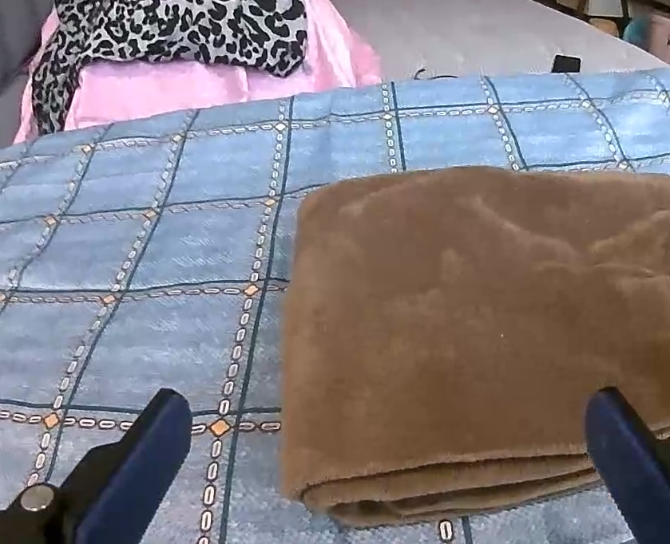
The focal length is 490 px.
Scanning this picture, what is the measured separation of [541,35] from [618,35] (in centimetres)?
184.0

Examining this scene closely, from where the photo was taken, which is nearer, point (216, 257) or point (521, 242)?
point (521, 242)

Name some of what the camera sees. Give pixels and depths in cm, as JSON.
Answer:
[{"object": "folded pants", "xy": [517, 340], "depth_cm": 22.4}, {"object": "leopard-print garment", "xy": [190, 5], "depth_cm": 84.4}, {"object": "checked quilt", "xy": [70, 340], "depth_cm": 35.9}]

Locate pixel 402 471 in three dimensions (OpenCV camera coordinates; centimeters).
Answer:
(2.8, 8.6, 19.8)

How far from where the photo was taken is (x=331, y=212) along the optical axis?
1.061 feet

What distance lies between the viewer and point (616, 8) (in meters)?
2.68

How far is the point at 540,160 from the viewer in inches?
19.18

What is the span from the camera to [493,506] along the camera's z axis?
221 millimetres

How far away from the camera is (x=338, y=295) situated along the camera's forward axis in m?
0.26

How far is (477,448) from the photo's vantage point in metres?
0.19

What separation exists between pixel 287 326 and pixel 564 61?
1.33 metres

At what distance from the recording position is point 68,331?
0.37 meters

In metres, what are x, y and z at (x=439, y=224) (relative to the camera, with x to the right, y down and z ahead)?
(0.064, -0.029, 0.296)

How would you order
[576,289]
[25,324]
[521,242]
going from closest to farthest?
[576,289]
[521,242]
[25,324]

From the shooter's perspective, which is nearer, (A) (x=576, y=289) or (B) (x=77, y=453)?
(A) (x=576, y=289)

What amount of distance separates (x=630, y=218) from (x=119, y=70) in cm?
94.4

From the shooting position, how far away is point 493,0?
201.2 cm

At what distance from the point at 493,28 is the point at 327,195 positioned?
160.9 centimetres
